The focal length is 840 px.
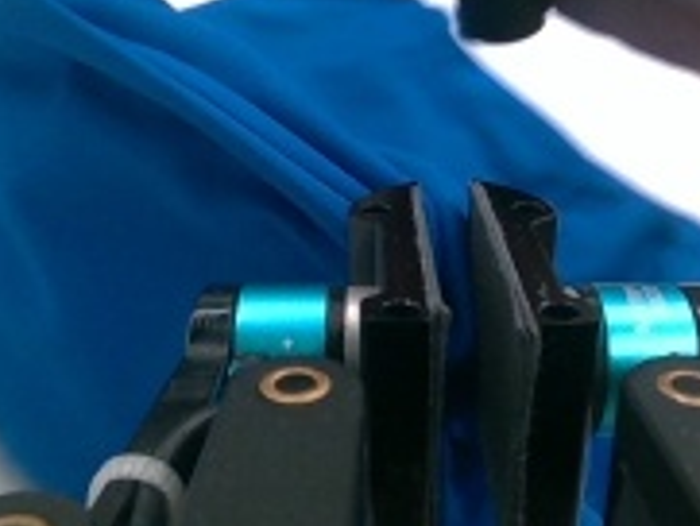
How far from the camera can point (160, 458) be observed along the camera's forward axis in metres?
0.07

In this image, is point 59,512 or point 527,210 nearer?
point 59,512

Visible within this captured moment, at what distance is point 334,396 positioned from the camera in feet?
0.23

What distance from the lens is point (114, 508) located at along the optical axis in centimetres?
6.5

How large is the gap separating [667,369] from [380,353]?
2.6cm

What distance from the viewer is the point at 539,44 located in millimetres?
404

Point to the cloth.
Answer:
(32, 137)

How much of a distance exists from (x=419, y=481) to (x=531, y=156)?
238 millimetres

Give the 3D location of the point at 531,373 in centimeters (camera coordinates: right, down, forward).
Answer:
(1.7, 1.1, 8.1)

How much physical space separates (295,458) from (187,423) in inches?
0.63

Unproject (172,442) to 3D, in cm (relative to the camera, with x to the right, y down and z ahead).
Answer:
(-1.6, 1.6, 7.4)

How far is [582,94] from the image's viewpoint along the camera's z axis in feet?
1.25

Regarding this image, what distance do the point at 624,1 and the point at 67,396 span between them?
14.6 centimetres

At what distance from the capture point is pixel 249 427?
68mm

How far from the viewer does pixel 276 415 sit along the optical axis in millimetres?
69

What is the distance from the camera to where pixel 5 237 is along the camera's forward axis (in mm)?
157
